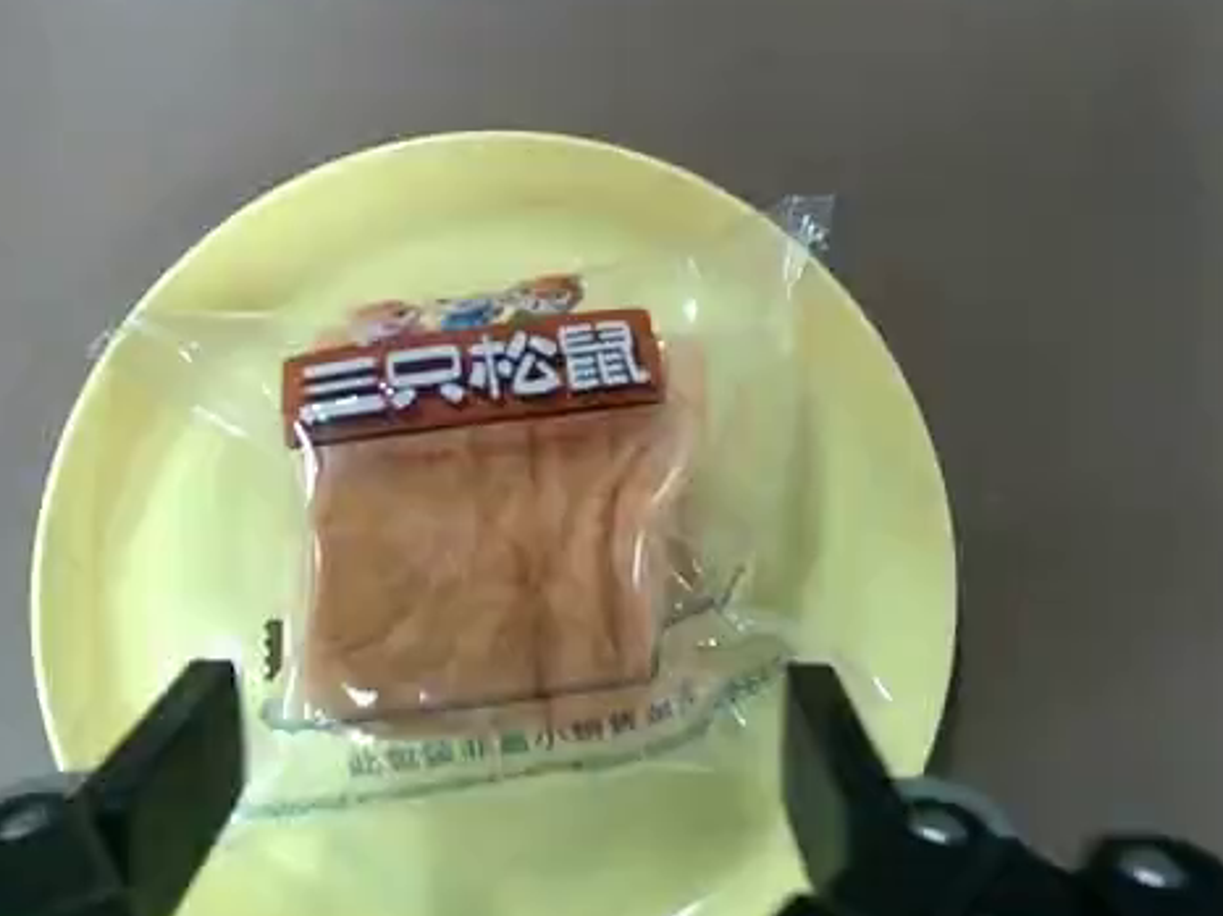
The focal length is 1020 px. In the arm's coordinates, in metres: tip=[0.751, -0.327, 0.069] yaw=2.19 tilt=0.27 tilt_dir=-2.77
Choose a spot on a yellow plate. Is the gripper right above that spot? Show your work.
Yellow plate: at (628, 867)
Going straight down, the gripper lands at: (517, 672)
Gap right in the picture: about 0.023 m
Gap up in the picture: about -0.048 m
Picture right, in the arm's axes = (cos(yaw), sin(yaw)) = (cos(2.19), sin(2.19)) = (-0.580, 0.814)
Picture up, in the arm's axes = (-sin(yaw), cos(yaw)) = (-0.814, -0.580)
Move = gap right * picture right + gap up * picture up = 0.023 * (-0.580, 0.814) + (-0.048) * (-0.814, -0.580) = (0.026, 0.047) m
New position = tip + move = (0.751, -0.327) + (0.026, 0.047) = (0.777, -0.280) m
Distance to move = sqrt(0.026^2 + 0.047^2) = 0.054 m
Lined up (within 0.02 m)? 0.054 >= 0.02, so no
